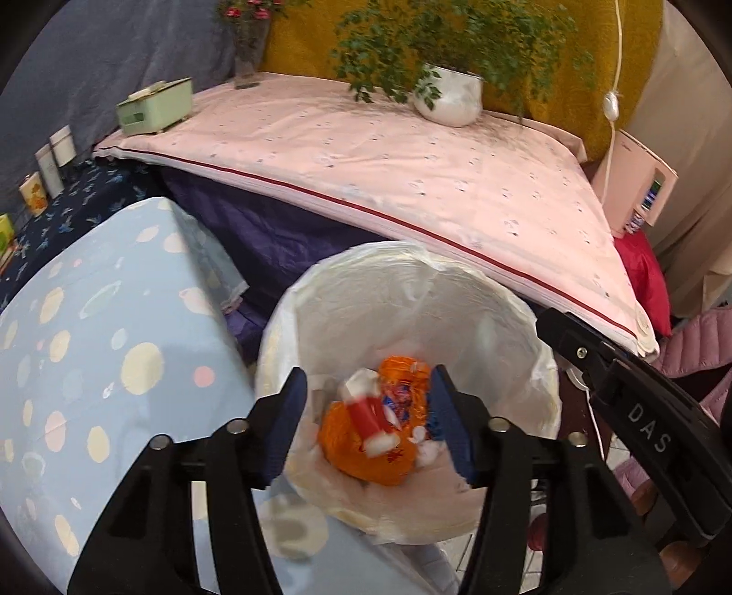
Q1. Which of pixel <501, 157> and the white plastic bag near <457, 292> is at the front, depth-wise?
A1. The closer one is the white plastic bag near <457, 292>.

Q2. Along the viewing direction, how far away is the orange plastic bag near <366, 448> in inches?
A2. 11.3 inches or so.

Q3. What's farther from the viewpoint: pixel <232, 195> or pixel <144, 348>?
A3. Pixel <232, 195> is deeper.

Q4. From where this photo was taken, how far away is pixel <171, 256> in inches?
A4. Around 10.6 inches.

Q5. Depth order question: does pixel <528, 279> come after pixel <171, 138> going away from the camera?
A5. Nope.

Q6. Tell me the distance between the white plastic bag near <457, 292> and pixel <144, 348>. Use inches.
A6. Roughly 12.5 inches in a straight line.

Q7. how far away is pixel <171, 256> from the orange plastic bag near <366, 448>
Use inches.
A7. It's about 12.5 inches.

